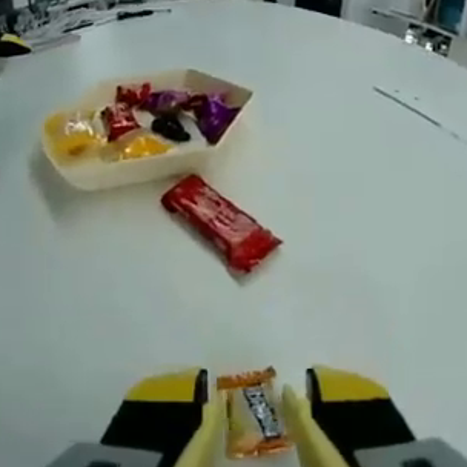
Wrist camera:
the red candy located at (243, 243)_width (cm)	2.8
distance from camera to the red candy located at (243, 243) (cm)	19.1
